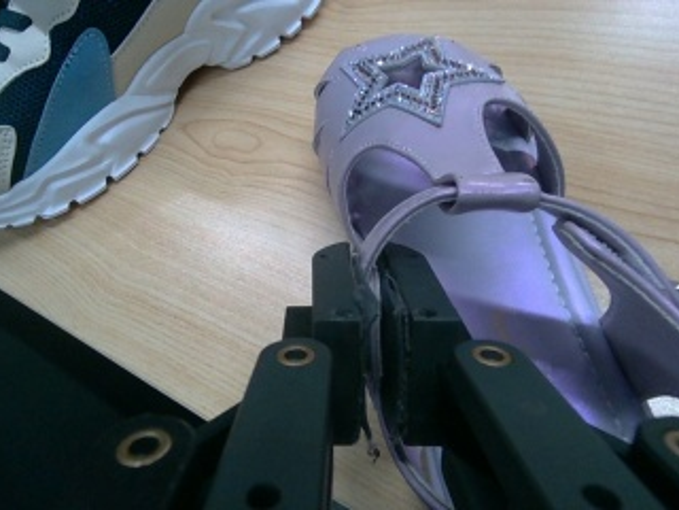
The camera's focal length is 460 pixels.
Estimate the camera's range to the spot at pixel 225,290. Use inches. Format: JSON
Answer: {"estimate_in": 6.7}
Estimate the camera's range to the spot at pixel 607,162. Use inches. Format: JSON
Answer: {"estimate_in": 6.4}
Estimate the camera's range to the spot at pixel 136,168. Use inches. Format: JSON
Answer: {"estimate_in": 8.3}
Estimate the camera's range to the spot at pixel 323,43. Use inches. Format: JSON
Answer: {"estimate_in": 8.9}
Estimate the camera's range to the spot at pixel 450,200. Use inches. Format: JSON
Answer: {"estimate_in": 3.4}
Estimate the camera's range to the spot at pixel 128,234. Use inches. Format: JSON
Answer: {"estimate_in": 7.6}
